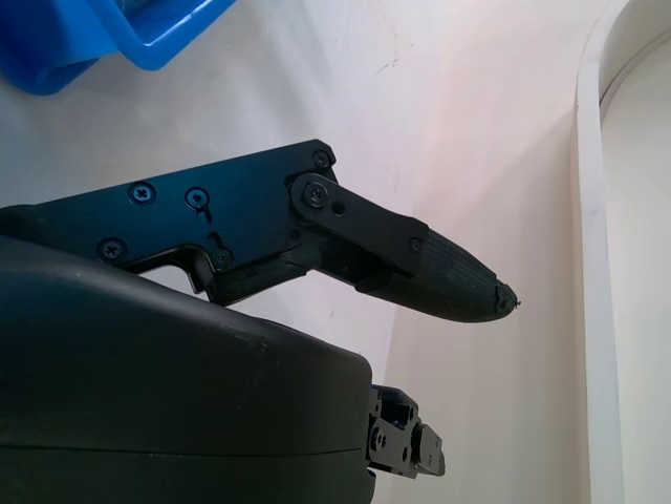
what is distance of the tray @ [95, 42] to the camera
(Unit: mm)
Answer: 145 millimeters
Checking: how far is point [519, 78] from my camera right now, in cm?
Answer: 58.1 centimeters
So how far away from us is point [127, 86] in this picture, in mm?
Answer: 211 millimeters
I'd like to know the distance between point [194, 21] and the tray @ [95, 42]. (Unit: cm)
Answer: 3.6 centimeters
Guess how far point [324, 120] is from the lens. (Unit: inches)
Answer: 14.8 inches
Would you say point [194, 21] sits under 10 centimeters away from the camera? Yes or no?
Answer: No
